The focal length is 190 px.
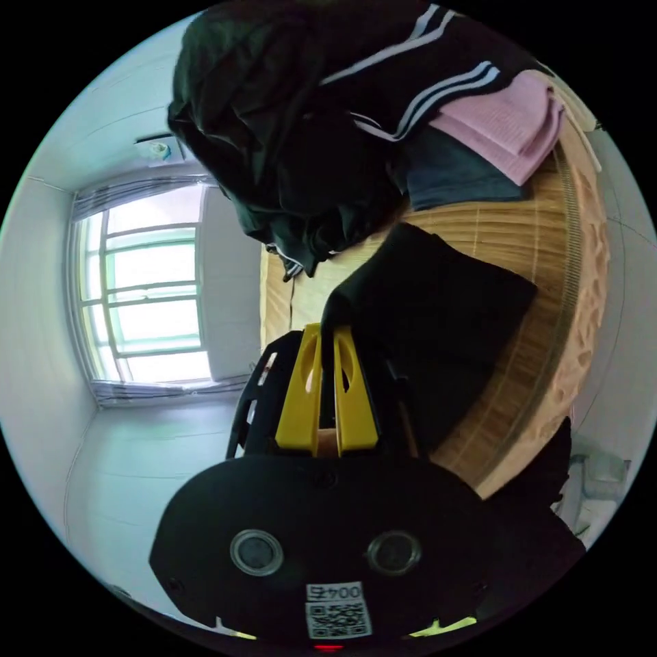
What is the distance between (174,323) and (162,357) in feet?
1.735

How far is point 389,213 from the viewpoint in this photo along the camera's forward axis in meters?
0.255

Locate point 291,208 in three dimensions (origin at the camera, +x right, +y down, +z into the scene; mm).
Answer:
(-58, -193, 255)

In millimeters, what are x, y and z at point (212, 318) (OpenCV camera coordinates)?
(-1314, -169, 1922)

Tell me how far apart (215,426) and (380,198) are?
8.242 feet

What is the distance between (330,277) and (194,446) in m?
2.260

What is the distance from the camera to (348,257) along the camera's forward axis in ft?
1.206

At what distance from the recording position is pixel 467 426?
0.164 m

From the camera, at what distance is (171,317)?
1788 millimetres

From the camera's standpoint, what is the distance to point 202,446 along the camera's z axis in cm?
156.7

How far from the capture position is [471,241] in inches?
6.02

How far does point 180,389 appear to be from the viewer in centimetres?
195.1

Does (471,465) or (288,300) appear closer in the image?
(471,465)

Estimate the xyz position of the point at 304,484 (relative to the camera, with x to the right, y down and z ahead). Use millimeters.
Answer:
(-7, 41, 43)

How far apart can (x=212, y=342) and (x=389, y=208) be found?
231.8 centimetres

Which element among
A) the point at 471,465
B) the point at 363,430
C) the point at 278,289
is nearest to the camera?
the point at 363,430

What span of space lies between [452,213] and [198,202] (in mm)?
2375

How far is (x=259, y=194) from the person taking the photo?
263 millimetres

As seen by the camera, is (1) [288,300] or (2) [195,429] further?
(2) [195,429]

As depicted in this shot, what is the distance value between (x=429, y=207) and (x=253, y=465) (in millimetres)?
285

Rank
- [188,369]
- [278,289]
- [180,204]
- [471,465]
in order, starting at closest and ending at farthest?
1. [471,465]
2. [278,289]
3. [180,204]
4. [188,369]

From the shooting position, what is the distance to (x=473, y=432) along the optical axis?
0.157 metres
